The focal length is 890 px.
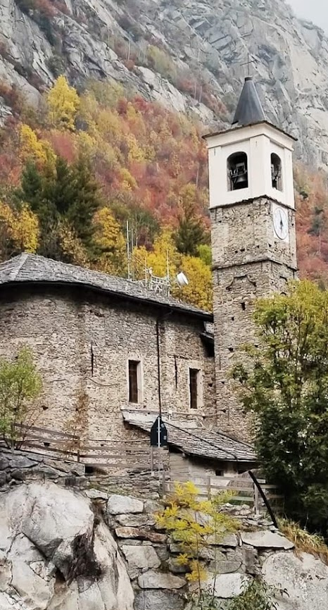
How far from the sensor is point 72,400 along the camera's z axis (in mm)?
30133

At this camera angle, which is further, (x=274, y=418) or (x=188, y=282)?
(x=188, y=282)

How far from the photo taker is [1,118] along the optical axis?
7292 centimetres

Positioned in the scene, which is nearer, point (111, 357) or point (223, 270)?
point (111, 357)

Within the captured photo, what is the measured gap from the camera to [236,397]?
36.5m

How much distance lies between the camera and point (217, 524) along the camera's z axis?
23.5 metres

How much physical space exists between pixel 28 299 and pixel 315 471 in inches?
441

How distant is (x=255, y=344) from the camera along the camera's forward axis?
34.6 m

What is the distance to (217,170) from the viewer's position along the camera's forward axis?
135 feet

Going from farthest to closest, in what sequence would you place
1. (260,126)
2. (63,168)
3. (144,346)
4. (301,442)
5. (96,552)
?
1. (63,168)
2. (260,126)
3. (144,346)
4. (301,442)
5. (96,552)

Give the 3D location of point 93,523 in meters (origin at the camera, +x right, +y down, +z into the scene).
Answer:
(-1.76, 5.42, 22.14)

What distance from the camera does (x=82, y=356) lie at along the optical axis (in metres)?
30.5

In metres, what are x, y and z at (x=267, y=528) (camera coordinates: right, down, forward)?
(2.87, 6.23, 25.03)

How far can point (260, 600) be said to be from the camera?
2161cm

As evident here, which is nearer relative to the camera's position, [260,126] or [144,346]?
[144,346]

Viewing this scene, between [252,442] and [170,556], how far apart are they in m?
11.4

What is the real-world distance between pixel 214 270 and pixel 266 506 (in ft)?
49.7

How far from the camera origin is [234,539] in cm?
2410

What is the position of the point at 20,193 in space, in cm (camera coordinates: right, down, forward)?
(-869, -674, 5369)

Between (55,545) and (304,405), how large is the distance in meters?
9.83

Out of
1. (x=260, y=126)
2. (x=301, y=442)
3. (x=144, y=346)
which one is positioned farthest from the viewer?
(x=260, y=126)

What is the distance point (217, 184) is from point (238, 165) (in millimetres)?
1290

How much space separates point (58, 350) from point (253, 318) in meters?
6.76
